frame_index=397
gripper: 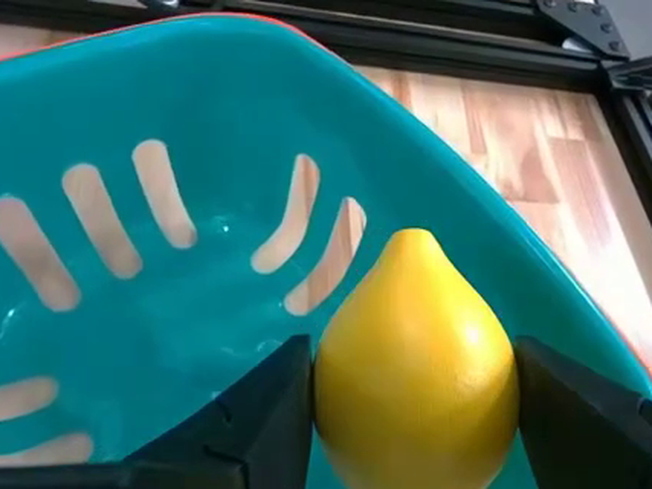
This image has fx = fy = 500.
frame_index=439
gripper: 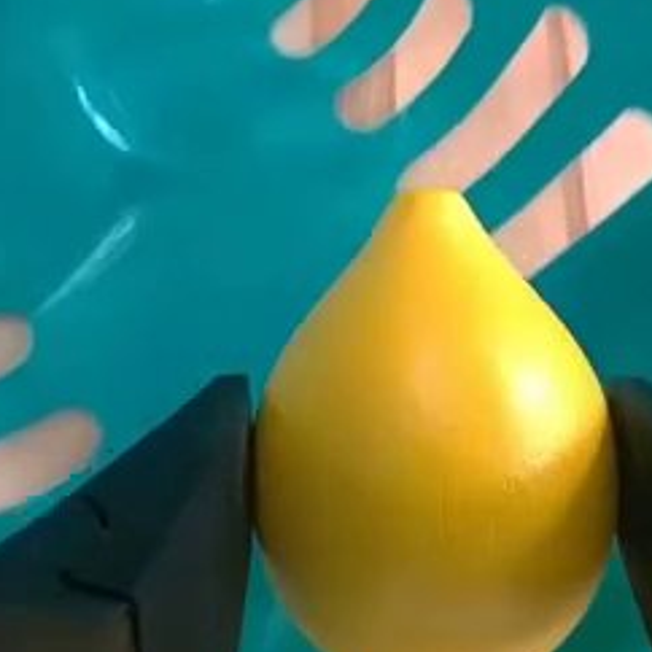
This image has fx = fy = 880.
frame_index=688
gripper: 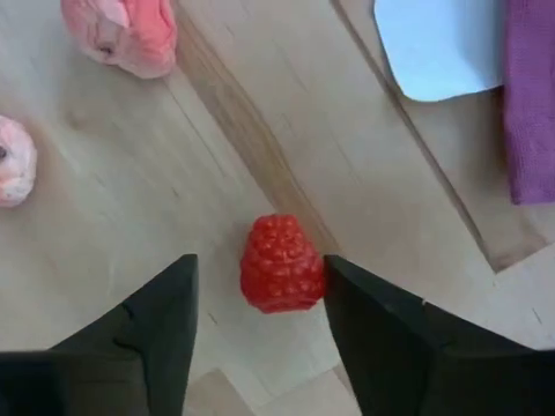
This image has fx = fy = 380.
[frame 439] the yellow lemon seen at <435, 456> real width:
4.4 centimetres
